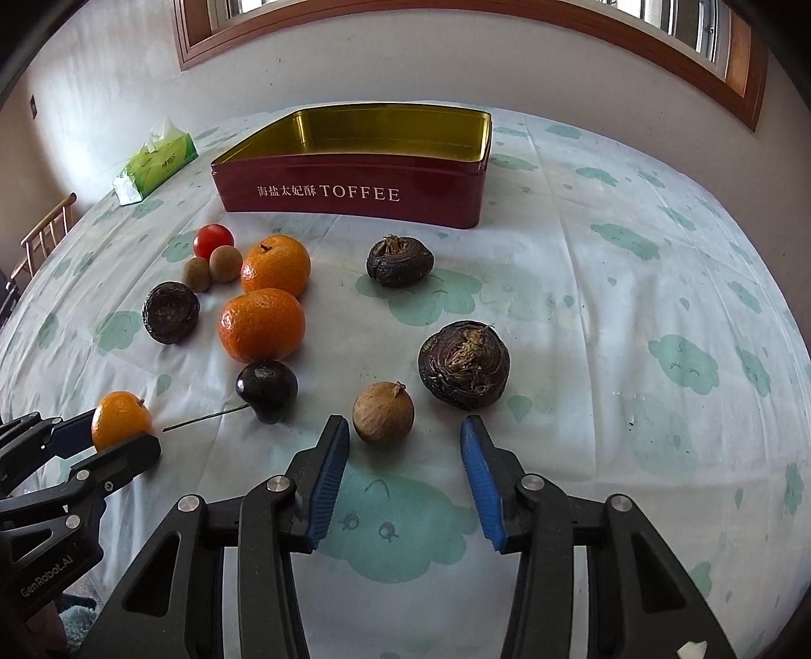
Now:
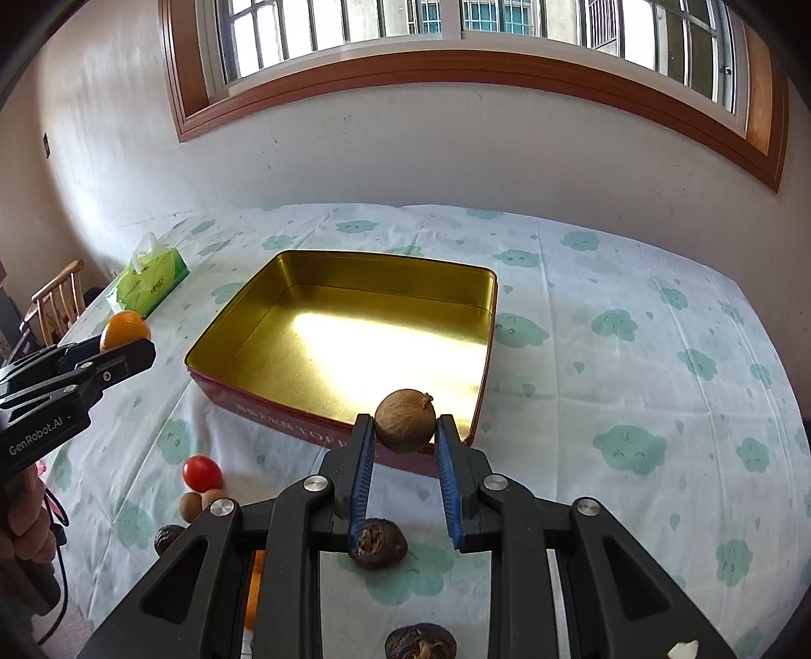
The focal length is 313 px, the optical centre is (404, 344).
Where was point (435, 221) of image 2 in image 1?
hidden
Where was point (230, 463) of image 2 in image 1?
[243, 237]
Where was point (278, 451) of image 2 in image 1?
[295, 222]
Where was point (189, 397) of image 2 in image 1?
[203, 213]
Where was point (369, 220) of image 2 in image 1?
hidden
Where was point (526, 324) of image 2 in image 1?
[518, 160]
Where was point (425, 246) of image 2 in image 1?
hidden
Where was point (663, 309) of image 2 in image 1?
[641, 181]
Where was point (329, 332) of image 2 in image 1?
hidden
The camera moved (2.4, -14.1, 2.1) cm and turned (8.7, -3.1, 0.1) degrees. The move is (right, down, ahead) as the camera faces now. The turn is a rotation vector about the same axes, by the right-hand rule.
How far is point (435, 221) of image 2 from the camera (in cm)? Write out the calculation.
Same point in image 1: hidden, so can't triangulate
Estimated depth ≈ 44.5 cm
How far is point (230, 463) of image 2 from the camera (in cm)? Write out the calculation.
Same point in image 1: (243, 237)
Lens distortion: too large to triangulate
Estimated depth ≈ 20.7 cm
